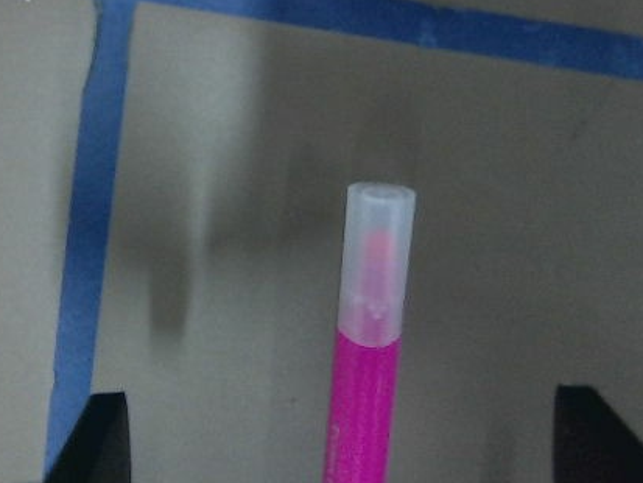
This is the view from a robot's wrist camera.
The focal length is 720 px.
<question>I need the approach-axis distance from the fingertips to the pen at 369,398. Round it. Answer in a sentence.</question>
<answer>Depth-wise, along the approach, the pen at 369,398 lies in front of the fingers by 0.02 m.</answer>
